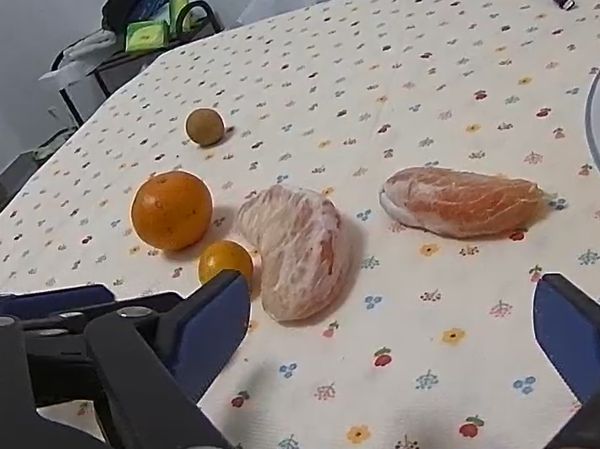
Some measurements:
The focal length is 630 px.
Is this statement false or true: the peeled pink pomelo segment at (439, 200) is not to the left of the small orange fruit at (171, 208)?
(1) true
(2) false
1
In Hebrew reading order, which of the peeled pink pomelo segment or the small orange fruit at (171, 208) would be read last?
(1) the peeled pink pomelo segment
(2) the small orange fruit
2
